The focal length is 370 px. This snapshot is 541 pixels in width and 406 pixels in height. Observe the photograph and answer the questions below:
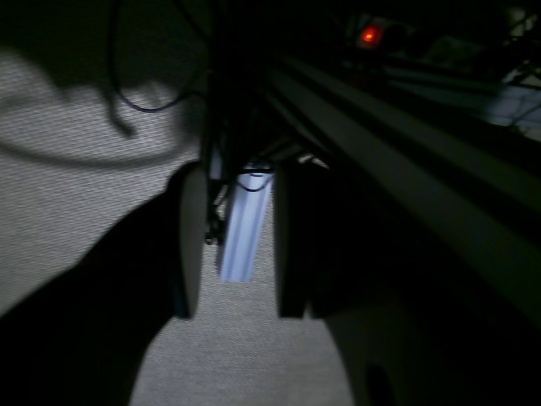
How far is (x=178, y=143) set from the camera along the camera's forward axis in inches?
24.35

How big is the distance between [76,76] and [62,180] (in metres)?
0.180

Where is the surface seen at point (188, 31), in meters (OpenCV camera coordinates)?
(-0.122, -0.252, 0.541)

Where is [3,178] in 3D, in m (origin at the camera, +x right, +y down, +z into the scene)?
(-0.455, -0.042, 0.596)

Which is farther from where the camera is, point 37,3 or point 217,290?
point 217,290

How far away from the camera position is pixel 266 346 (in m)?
0.883

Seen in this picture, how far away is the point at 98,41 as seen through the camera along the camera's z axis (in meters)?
0.526

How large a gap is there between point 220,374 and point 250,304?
0.773 ft

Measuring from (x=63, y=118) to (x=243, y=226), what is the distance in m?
0.340

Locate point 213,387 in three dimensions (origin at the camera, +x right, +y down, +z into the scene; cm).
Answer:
(-14.8, 47.4, 91.7)

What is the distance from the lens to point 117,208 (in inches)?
25.81

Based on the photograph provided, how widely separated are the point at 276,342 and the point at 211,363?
16.9cm

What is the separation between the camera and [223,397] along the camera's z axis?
94.4cm

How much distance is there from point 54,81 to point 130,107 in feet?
0.373

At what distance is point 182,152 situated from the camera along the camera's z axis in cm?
62.7

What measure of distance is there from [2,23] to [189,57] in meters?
0.261

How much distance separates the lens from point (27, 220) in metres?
0.638

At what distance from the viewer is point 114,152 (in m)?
0.607

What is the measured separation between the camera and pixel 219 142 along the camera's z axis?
23.05 inches

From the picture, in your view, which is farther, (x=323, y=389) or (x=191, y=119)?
(x=323, y=389)
